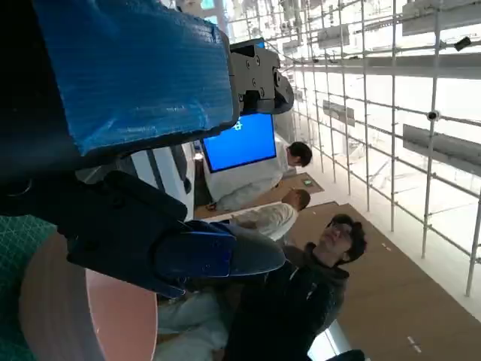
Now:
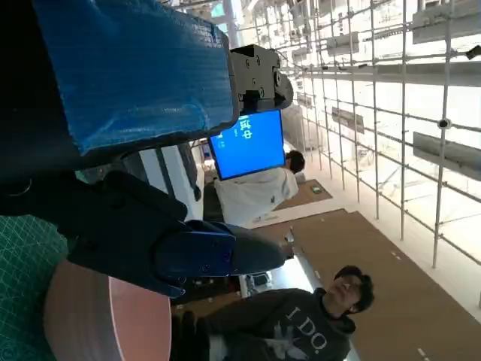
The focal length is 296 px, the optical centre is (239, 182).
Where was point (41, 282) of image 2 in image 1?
[16, 272]
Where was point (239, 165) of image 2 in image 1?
[229, 157]
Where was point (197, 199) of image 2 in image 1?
[187, 191]
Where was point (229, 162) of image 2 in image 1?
[220, 154]
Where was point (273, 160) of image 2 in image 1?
[263, 153]
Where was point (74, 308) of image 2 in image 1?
[48, 297]
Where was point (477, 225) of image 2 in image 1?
[465, 215]
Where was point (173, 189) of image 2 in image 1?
[163, 182]
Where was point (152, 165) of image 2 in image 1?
[141, 156]
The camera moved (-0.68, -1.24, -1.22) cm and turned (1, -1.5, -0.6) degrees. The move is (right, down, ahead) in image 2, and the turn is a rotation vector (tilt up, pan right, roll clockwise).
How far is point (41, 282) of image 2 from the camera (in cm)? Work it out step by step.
Same point in image 1: (16, 272)
Lens distortion: small
Without the rotation = (16, 272) rotated by (-1, 1.5, 0.6) degrees = (26, 274)
Shift in x = 26 − 41 = -15 px
Pixels from centre = 26 − 239 = -213 px
Depth = (focal length × move right − pixels from centre × move ahead) ÷ shift = (296 × (-0.68) − (-213) × (-1.22)) ÷ (-15) = (-201.28 − 259.86) ÷ (-15) = -461.14 ÷ (-15) = 30.7 cm
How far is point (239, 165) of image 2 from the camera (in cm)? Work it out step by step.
Same point in image 1: (229, 157)
Lens distortion: small
Without the rotation = (229, 157) rotated by (-1, 1.5, 0.6) degrees = (237, 162)
Shift in y = 162 − 165 = -3 px, too small to triangulate
Depth by eye ≈ 141.1 cm
